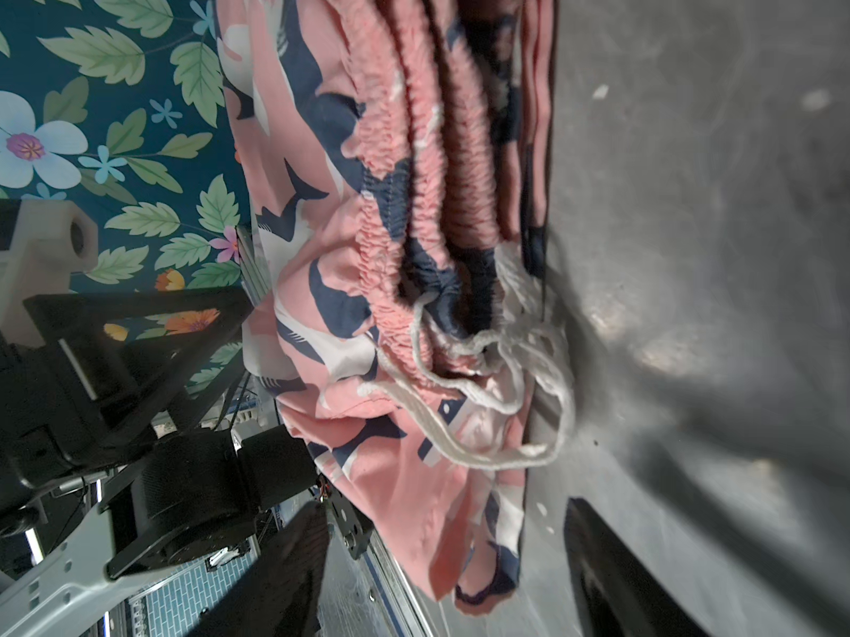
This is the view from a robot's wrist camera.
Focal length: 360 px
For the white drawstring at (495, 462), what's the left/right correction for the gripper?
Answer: 1.8cm to the right
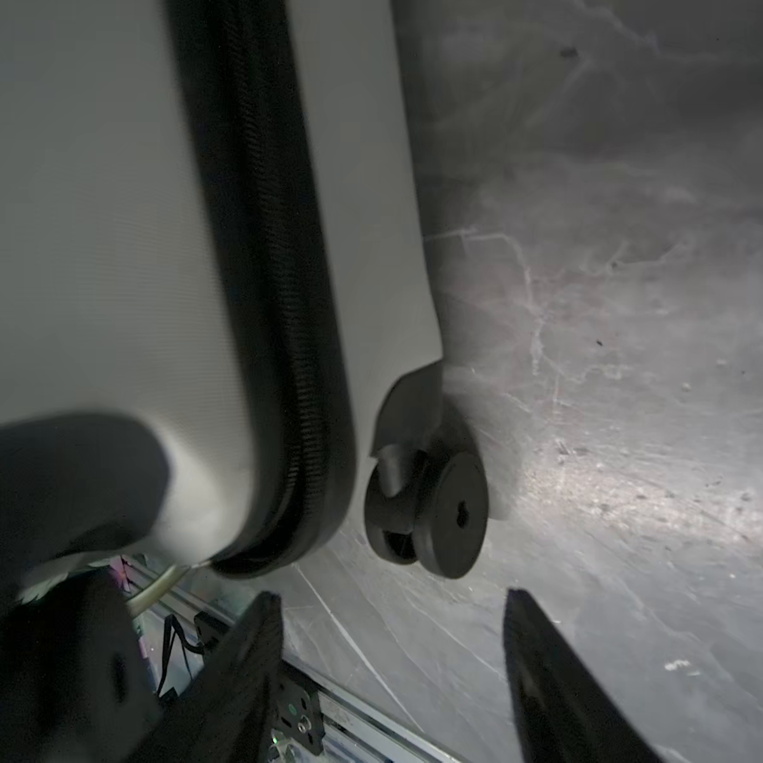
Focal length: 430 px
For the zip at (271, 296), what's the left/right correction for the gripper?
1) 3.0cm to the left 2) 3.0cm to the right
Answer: 1
